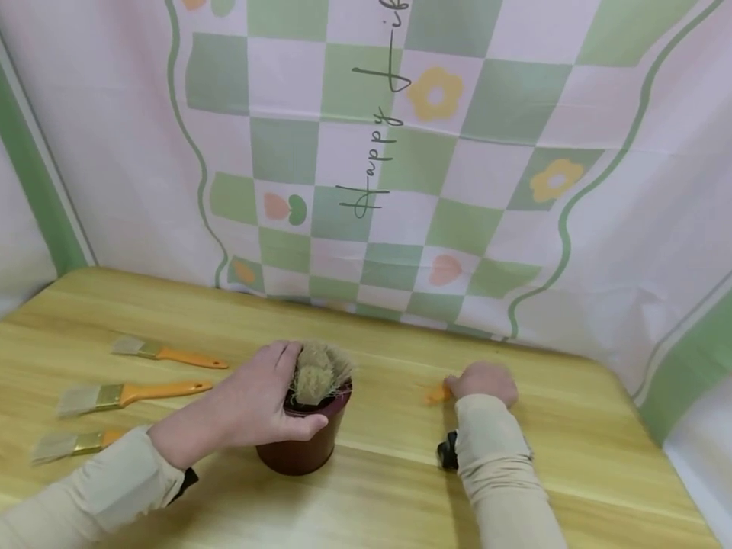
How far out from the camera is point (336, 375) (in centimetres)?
36.6

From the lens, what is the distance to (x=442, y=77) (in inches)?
15.70

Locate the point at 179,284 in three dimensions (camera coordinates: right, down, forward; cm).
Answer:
(-36.2, 2.1, 66.9)

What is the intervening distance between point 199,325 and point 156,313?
80 mm

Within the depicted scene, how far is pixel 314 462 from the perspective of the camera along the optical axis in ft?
1.414

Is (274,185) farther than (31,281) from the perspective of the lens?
No

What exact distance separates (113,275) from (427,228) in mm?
589

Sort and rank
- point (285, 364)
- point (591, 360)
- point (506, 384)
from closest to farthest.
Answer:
point (285, 364) → point (506, 384) → point (591, 360)

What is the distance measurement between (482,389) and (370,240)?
0.264 m

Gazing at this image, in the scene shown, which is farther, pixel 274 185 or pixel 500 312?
pixel 500 312

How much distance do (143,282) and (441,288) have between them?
546 millimetres

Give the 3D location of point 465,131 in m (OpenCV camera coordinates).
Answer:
(0.110, -0.180, 0.428)

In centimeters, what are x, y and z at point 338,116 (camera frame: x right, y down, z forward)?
(-3.4, -21.2, 44.0)

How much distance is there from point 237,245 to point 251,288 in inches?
4.36

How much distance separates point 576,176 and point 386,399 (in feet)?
1.326

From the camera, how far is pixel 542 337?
25.69 inches

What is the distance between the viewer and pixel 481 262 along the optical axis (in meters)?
0.549

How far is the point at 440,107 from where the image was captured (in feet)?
1.379

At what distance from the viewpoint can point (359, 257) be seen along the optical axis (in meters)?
0.558

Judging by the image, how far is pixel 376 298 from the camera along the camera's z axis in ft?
2.023

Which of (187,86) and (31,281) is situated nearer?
(187,86)

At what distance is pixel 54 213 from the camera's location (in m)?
0.559

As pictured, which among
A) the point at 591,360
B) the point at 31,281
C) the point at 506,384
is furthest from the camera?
the point at 591,360
